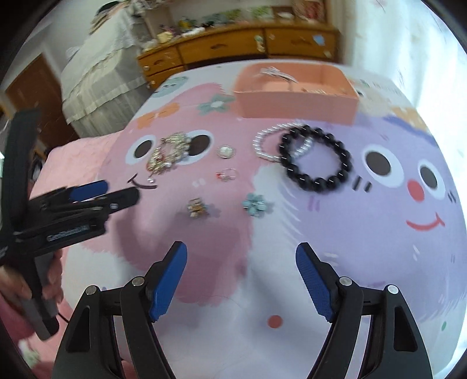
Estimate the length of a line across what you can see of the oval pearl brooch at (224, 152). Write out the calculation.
Real size ≈ 2.4 cm
Endpoints: (216, 152), (235, 152)
Apparent size = 235 - 216 = 19 px
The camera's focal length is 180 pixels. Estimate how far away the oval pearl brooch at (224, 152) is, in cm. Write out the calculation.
Distance from the camera = focal length * real size / apparent size = 180 * 2.4 / 19 = 22.7 cm
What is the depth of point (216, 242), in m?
0.17
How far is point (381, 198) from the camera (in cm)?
15.6
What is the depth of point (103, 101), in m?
0.98
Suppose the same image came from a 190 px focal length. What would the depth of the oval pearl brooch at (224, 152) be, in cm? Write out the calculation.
Distance from the camera = focal length * real size / apparent size = 190 * 2.4 / 19 = 24.0 cm
